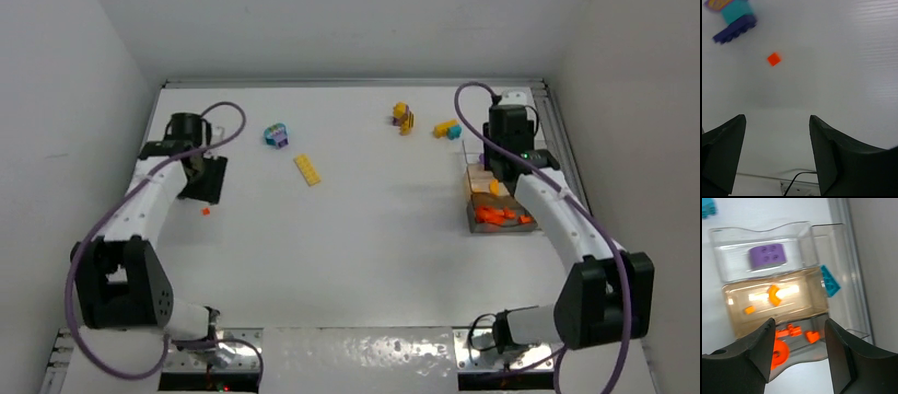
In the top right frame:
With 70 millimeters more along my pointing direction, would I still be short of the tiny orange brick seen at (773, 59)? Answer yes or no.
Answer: yes
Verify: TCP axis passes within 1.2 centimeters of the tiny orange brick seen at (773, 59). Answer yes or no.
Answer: no
